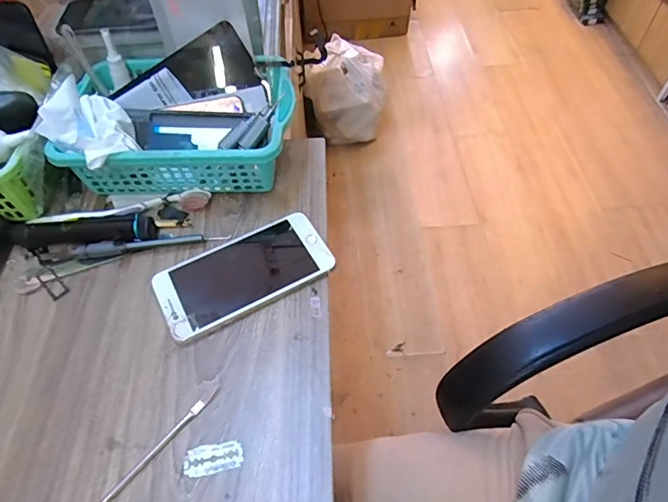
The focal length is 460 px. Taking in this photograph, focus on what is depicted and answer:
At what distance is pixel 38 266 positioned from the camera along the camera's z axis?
0.429m

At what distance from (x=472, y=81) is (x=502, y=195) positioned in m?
0.645

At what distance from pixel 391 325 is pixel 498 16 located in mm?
1656

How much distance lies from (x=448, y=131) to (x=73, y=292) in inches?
57.22

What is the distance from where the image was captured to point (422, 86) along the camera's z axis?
1775 millimetres

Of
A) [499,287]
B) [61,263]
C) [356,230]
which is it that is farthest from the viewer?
[356,230]

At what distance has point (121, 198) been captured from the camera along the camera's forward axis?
469mm

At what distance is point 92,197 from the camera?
48.2cm

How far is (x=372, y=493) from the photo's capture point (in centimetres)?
45.8

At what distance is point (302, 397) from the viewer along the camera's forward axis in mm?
356

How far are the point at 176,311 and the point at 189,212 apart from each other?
0.116 m

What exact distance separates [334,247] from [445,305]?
0.360 m

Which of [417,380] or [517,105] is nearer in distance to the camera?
[417,380]

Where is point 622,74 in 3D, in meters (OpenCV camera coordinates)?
(1.098, -0.674, 1.745)

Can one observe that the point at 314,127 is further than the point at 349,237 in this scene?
Yes

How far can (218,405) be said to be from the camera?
0.356 metres

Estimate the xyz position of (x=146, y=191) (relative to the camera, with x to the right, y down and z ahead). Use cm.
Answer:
(-19.4, -6.1, 47.2)

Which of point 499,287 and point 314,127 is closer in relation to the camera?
point 499,287

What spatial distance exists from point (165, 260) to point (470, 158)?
1.313 meters

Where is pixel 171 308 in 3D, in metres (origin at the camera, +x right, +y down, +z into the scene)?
(-0.140, 0.050, 0.395)

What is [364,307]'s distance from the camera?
1.226 m

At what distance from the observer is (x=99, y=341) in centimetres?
38.9

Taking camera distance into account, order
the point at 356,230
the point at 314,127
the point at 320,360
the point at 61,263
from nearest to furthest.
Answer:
the point at 320,360, the point at 61,263, the point at 356,230, the point at 314,127
